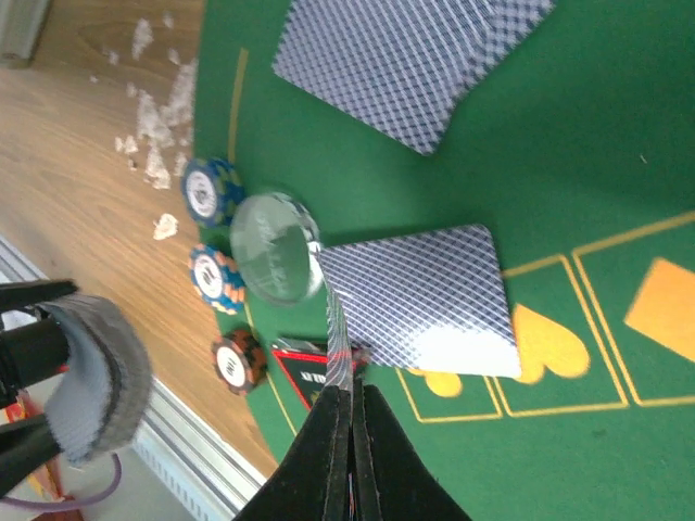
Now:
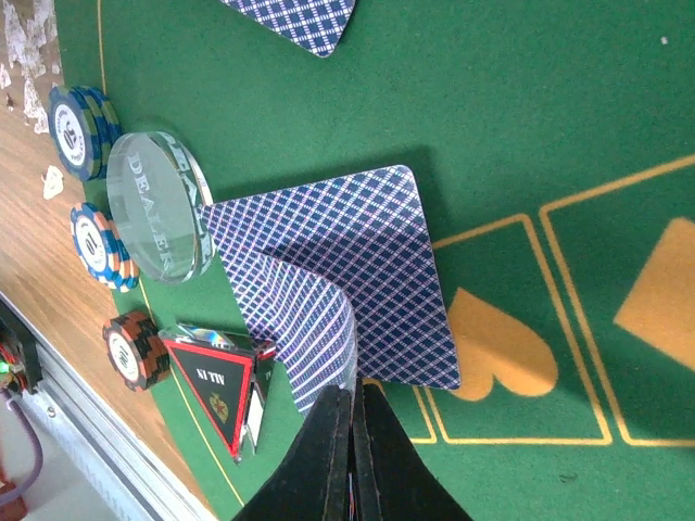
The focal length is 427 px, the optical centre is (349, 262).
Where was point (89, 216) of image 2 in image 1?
[210, 254]
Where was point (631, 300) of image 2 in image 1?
[634, 309]
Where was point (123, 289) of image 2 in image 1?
[230, 312]
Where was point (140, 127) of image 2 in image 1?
[263, 189]
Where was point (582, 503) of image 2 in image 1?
[610, 451]
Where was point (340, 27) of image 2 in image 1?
[438, 138]
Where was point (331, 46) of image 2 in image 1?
[432, 149]
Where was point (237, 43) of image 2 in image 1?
[353, 137]
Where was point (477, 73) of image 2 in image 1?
[530, 168]
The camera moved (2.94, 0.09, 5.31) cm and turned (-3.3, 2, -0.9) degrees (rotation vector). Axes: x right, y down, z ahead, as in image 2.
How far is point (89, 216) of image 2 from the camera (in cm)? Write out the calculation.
In image 1: (210, 254)
Lens distortion: small
Corrected for the turn = (210, 254) rotated by (3.3, -2, 0.9) degrees = (193, 227)
Parallax in x = 193 - 89 = 104 px
Pixels from centre = 193 - 349 = -156 px
Depth = (focal length * move right - pixels from centre * move ahead) / parallax = (427 * 2.94 - (-156) * 5.31) / 104 = (1255.38 - (-828.36)) / 104 = 2083.74 / 104 = 20.0 cm
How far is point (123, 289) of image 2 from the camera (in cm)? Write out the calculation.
In image 1: (230, 312)
Lens distortion: small
Corrected for the turn = (230, 312) rotated by (3.3, -2, 0.9) degrees = (214, 286)
Parallax in x = 214 - 123 = 91 px
Pixels from centre = 214 - 349 = -135 px
Depth = (focal length * move right - pixels from centre * move ahead) / parallax = (427 * 2.94 - (-135) * 5.31) / 91 = (1255.38 - (-716.85)) / 91 = 1972.23 / 91 = 21.7 cm
